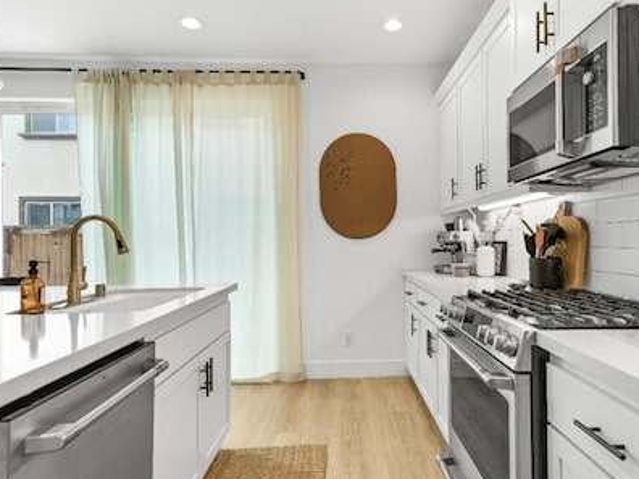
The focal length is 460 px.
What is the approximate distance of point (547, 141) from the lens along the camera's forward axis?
1586 mm

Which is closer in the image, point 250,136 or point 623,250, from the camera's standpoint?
point 623,250

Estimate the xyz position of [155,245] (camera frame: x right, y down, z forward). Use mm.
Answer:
(-1299, 44, 3750)

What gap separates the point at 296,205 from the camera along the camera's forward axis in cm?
369

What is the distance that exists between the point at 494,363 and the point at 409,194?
8.46 ft

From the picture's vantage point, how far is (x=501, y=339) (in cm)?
130

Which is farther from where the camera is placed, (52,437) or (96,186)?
(96,186)

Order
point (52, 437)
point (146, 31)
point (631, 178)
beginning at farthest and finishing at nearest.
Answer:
point (146, 31), point (631, 178), point (52, 437)

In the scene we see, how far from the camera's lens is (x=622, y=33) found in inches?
44.7

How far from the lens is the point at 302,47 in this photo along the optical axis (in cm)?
350

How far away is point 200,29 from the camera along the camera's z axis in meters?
3.25

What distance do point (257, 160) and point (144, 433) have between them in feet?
8.80

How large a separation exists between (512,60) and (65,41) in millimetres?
3251

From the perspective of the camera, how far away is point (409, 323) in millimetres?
3488

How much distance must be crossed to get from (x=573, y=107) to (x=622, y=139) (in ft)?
0.87

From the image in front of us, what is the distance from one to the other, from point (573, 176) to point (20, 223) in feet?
14.0

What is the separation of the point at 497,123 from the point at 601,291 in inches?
38.8

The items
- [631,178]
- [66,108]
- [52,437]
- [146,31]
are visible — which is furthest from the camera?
[66,108]

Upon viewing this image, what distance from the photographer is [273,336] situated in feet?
12.3

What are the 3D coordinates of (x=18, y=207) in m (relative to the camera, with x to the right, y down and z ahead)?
(-2.55, -0.28, 4.06)

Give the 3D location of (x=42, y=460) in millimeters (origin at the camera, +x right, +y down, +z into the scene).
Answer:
(-489, 392, 863)

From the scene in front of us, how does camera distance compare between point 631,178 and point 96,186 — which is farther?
point 96,186

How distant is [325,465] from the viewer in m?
2.35
